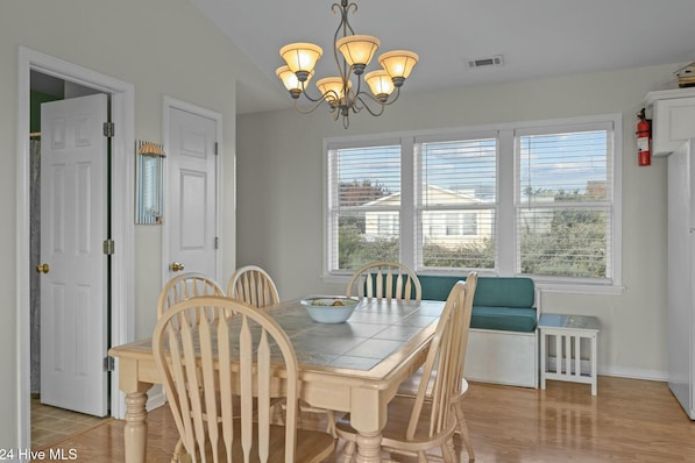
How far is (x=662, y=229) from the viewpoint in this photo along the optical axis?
411 centimetres

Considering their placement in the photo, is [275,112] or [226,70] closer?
[226,70]

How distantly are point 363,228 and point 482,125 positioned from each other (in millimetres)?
1491

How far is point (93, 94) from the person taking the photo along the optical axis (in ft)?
11.6

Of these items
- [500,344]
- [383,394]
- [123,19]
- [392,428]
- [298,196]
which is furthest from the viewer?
[298,196]

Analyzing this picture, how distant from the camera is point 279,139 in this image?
5438 mm

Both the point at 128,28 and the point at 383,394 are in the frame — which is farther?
the point at 128,28

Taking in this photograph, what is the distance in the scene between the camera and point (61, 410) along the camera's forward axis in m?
3.51

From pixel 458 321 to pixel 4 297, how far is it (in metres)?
2.26

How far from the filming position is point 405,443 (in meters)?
1.92

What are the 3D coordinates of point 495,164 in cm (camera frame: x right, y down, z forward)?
(132, -60, 465)

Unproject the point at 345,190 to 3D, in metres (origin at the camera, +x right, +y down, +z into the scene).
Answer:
(-0.02, -0.42, 5.24)

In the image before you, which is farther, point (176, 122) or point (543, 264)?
point (543, 264)

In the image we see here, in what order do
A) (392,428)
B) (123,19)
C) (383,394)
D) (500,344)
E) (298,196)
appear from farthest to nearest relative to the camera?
1. (298,196)
2. (500,344)
3. (123,19)
4. (392,428)
5. (383,394)

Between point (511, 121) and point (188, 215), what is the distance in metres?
2.85

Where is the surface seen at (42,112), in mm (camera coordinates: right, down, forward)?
(-2116, -828, 3574)

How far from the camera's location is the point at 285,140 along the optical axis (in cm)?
542

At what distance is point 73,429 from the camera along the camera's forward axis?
317 centimetres

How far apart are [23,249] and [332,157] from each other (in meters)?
3.10

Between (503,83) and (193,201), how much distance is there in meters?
2.83

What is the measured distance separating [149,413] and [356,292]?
7.53 feet

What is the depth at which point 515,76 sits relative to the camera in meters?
4.43

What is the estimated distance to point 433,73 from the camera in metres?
4.51
